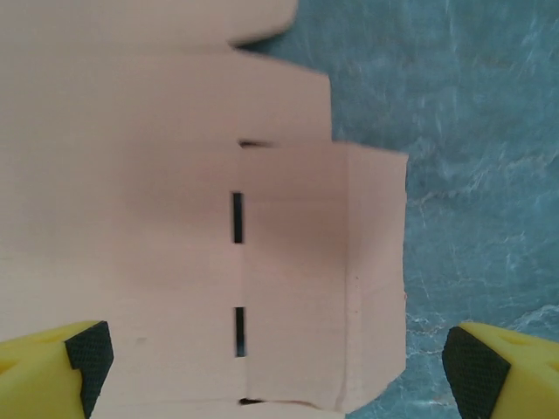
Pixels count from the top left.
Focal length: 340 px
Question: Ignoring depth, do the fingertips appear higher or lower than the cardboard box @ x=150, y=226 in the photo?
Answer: Lower.

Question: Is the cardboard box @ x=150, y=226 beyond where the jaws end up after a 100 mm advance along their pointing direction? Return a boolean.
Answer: False

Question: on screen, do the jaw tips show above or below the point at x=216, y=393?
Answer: Above.

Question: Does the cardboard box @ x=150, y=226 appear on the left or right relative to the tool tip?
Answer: Left.

